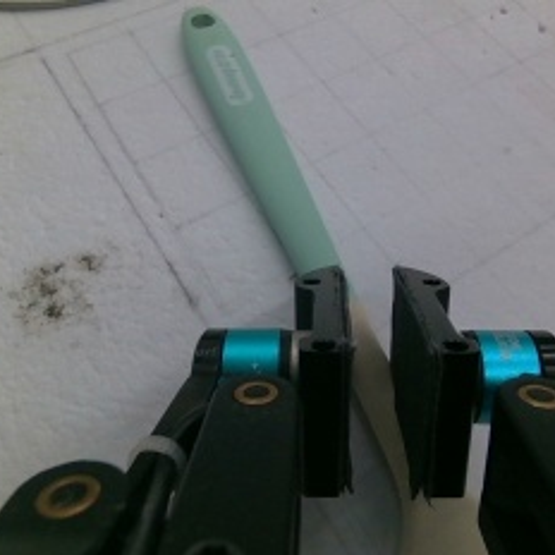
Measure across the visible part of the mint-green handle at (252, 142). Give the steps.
Physical span ≈ 1.5 cm
Endpoints: (232, 152), (281, 128)
Apparent span = sqrt((281 - 232)^2 + (152 - 128)^2) = 55 px
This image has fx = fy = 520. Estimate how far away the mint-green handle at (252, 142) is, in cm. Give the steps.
Distance = focal length * physical span / apparent span = 520 * 1.5 / 55 = 14.2 cm
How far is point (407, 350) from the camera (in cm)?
8.8
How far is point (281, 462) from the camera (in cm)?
5.5
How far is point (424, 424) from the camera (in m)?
0.08
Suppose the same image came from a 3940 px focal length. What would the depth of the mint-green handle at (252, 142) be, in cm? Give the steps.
Distance = focal length * physical span / apparent span = 3940 * 1.5 / 55 = 107.5 cm
